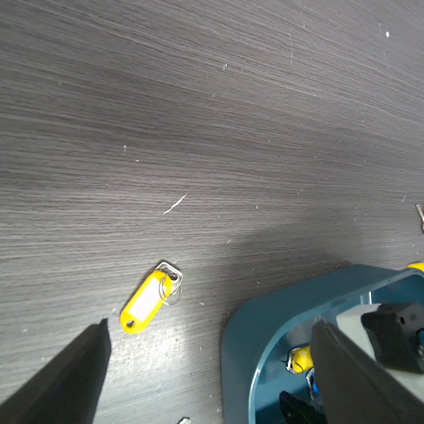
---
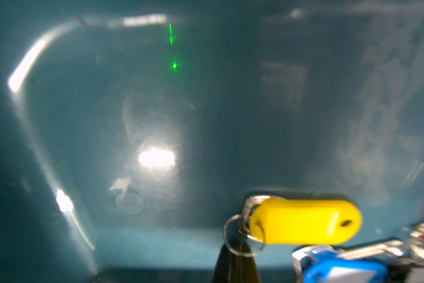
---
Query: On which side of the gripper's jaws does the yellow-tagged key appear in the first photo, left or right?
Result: Left
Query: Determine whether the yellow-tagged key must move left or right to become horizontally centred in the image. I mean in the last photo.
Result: Left
